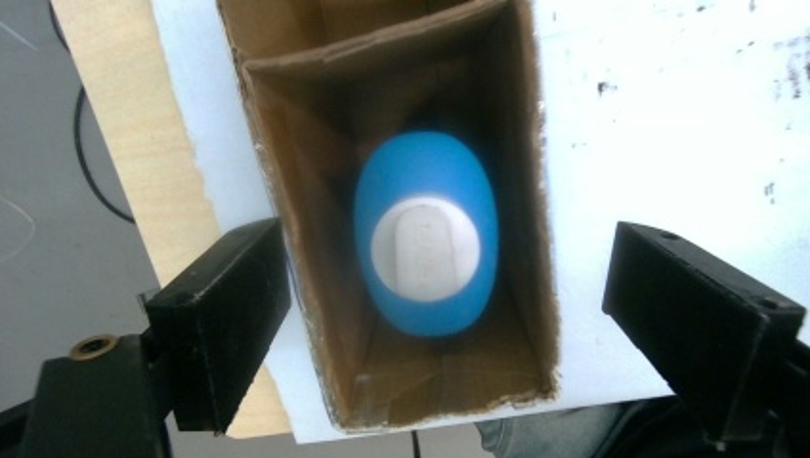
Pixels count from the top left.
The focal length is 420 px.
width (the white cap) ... 3.3 centimeters.
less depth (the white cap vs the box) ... The white cap.
